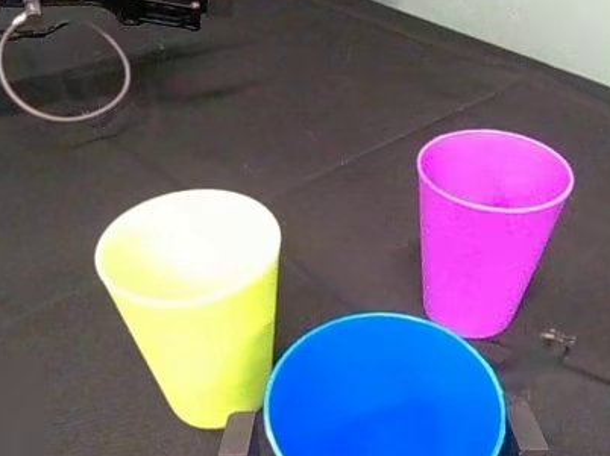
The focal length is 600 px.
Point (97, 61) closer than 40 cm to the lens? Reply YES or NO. NO
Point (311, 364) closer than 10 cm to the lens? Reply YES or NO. NO
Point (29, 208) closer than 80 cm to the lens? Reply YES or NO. YES
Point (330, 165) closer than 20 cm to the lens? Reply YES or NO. NO
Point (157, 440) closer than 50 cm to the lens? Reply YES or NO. YES
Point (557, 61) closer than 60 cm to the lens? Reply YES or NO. NO
